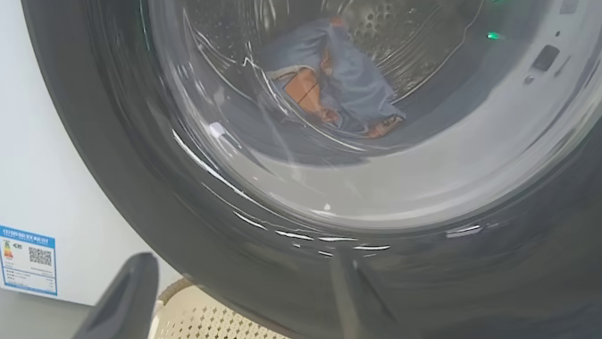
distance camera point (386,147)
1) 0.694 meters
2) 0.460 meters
2
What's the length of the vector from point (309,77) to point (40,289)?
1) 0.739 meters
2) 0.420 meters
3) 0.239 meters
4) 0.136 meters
2
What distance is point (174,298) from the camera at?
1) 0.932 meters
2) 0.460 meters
2
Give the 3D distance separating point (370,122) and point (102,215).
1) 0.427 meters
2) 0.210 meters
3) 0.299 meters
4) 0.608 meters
3
